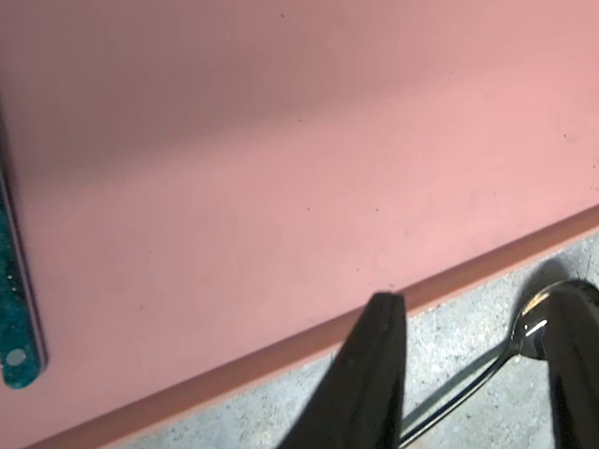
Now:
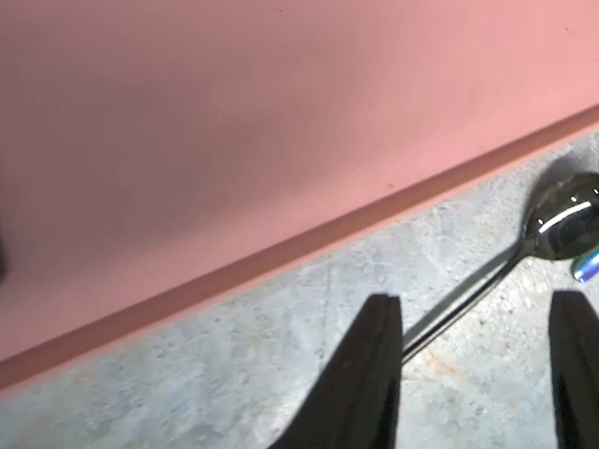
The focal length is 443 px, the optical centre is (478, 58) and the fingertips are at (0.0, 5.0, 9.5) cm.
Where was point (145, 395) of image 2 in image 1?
out of view
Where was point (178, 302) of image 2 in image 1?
[197, 395]
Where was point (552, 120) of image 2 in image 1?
[546, 224]
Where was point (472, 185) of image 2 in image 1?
[467, 288]
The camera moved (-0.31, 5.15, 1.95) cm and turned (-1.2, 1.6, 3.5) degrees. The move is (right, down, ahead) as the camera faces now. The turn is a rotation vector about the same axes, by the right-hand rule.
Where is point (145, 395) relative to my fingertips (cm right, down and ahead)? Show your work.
In image 1: out of view, so can't triangulate
Depth by eye ≈ 17.2 cm
Right of the camera ≈ -13.0 cm
Down from the camera ≈ 12.3 cm
Offset = (right, down, depth) − fingertips = (-13.0, 12.3, 17.2) − (0.0, 5.0, 9.5) = (-13.0, 7.3, 7.7) cm
Between the fingers? no
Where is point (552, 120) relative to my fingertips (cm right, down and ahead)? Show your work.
In image 1: (546, 224)
Lens distortion: small, but non-square pixels can throw off triangulation
Depth by eye ≈ 24.5 cm
Right of the camera ≈ 4.1 cm
Down from the camera ≈ 3.2 cm
Offset = (right, down, depth) − fingertips = (4.1, 3.2, 24.5) − (0.0, 5.0, 9.5) = (4.1, -1.8, 15.0) cm
Between the fingers? no
